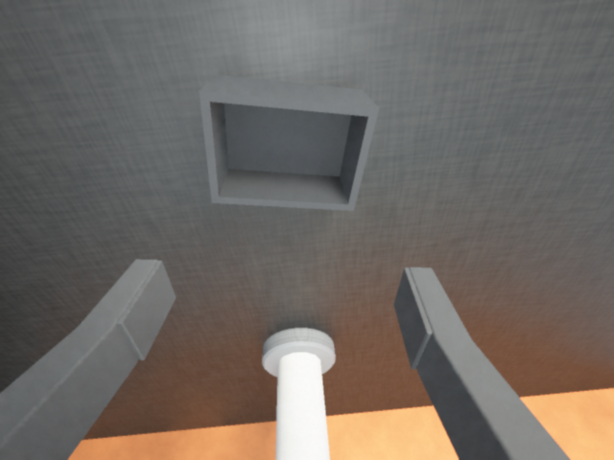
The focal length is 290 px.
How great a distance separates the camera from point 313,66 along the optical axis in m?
0.172

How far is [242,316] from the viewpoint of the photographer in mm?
319

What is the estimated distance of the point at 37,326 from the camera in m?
0.308

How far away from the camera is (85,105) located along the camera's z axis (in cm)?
17.8

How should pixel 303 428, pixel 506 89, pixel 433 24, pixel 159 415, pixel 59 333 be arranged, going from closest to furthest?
1. pixel 433 24
2. pixel 506 89
3. pixel 303 428
4. pixel 59 333
5. pixel 159 415

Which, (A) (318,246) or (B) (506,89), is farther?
(A) (318,246)

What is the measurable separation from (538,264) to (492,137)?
16.9cm

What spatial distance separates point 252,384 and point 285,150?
364mm

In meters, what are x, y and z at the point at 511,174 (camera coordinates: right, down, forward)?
(0.162, -0.044, 0.227)

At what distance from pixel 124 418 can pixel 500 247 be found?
0.593 m

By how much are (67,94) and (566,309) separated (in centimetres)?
52.2

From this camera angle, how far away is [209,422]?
49.7cm

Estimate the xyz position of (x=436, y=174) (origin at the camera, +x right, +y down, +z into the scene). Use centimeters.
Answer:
(10.0, -4.3, 22.3)

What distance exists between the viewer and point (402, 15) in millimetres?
160

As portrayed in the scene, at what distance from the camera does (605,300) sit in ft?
1.120

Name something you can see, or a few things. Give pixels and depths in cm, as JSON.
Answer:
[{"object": "tray", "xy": [285, 142], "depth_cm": 19.7}]

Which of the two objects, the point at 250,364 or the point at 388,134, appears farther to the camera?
the point at 250,364

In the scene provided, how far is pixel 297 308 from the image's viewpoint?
31.5cm
